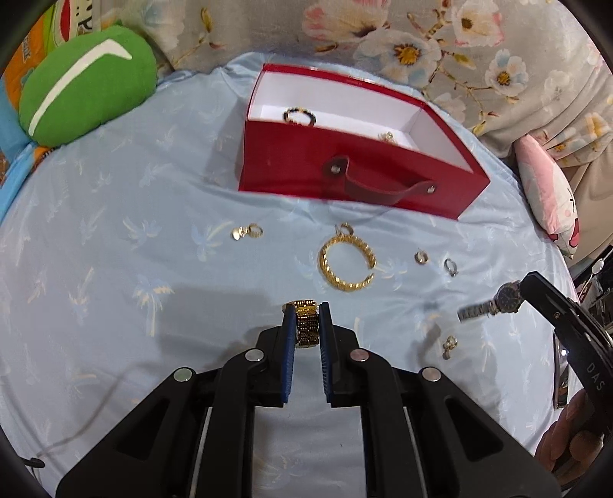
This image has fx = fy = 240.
Question: I'd like to know which is nearer the camera: the gold watch at (x=305, y=324) or the surface at (x=457, y=145).
Answer: Comparing how far the gold watch at (x=305, y=324) and the surface at (x=457, y=145) are from the camera, the nearer is the gold watch at (x=305, y=324).

Question: Which one is more in the foreground, the surface at (x=297, y=79) or the surface at (x=439, y=87)?
Answer: Checking the surface at (x=297, y=79) against the surface at (x=439, y=87), the one with less depth is the surface at (x=297, y=79).

Question: which one closer to camera, the surface at (x=425, y=250) or the surface at (x=145, y=323)?
Answer: Between the surface at (x=425, y=250) and the surface at (x=145, y=323), the one that comes first in depth is the surface at (x=145, y=323).

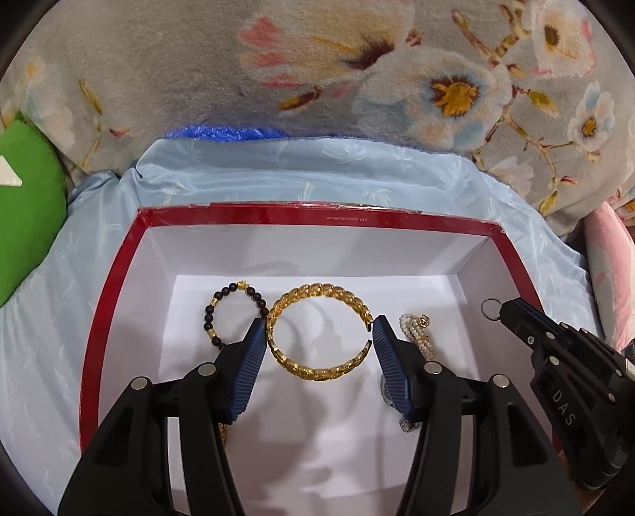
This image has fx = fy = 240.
Question: I'd like to know which is nearer the camera: the surface at (x=338, y=318) or the red-rimmed box at (x=119, y=286).
Answer: Comparing how far the surface at (x=338, y=318) and the red-rimmed box at (x=119, y=286) are from the camera, the nearer is the red-rimmed box at (x=119, y=286).

Question: Which one is more in the foreground, the surface at (x=392, y=355) or the surface at (x=472, y=355)?
Answer: Checking the surface at (x=392, y=355) against the surface at (x=472, y=355), the one with less depth is the surface at (x=392, y=355).

Question: which one closer to camera, the surface at (x=460, y=146) or the surface at (x=110, y=258)?
Answer: Between the surface at (x=460, y=146) and the surface at (x=110, y=258), the one that comes first in depth is the surface at (x=110, y=258).

